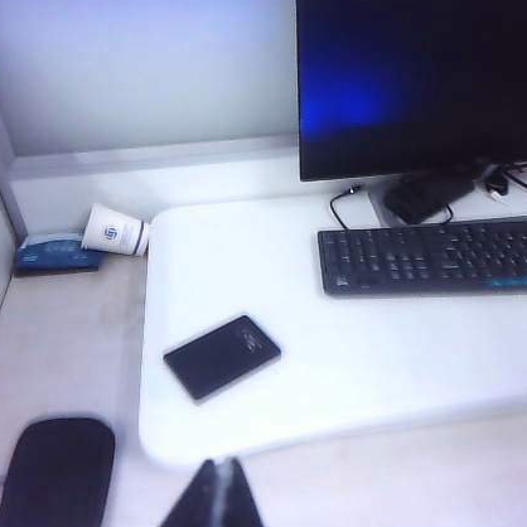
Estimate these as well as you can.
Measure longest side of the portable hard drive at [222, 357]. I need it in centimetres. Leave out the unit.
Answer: 11.8
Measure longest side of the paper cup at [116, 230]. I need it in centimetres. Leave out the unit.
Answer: 9.2
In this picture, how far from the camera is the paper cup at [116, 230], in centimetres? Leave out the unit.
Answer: 89.2
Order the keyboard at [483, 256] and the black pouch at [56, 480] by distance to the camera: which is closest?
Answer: black pouch
